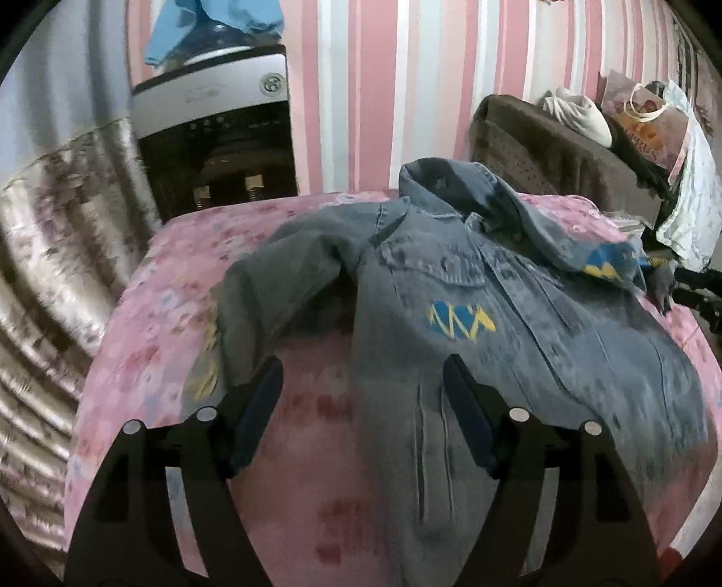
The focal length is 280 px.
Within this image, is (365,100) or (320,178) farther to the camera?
(320,178)

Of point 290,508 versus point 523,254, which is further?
point 523,254

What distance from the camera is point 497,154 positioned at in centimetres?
78.2

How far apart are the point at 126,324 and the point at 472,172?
1.648 ft

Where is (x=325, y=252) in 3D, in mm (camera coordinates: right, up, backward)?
(-29, 31, -230)

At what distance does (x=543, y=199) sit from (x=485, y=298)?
0.420m

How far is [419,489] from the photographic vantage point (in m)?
0.140

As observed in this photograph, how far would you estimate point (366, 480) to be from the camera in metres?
0.166

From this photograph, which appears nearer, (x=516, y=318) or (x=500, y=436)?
(x=500, y=436)

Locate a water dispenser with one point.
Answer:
[217,135]

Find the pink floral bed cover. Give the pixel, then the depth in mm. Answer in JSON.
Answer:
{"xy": [172, 326], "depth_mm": 262}

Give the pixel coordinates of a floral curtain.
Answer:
(48, 253)

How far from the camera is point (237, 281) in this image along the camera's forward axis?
21.5 cm

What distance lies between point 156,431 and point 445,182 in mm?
411

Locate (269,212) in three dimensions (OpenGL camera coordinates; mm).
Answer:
(-151, 129, -434)

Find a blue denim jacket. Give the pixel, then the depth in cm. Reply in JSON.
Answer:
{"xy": [518, 342], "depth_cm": 24.2}

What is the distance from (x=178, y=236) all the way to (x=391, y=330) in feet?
1.317

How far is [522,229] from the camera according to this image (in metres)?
0.344

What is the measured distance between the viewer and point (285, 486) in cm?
16.0

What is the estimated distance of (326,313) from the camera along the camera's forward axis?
0.281m

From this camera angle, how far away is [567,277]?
0.992 ft
